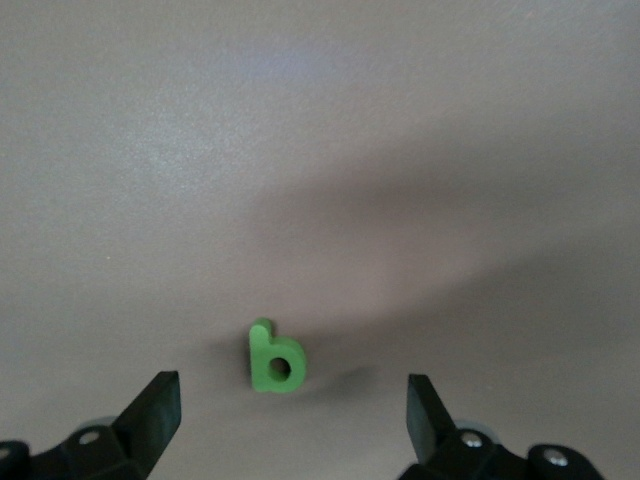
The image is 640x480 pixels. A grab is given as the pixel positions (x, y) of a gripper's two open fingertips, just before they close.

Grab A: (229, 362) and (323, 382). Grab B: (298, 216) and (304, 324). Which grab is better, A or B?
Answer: A

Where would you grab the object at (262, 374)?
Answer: [[229, 352], [330, 355]]

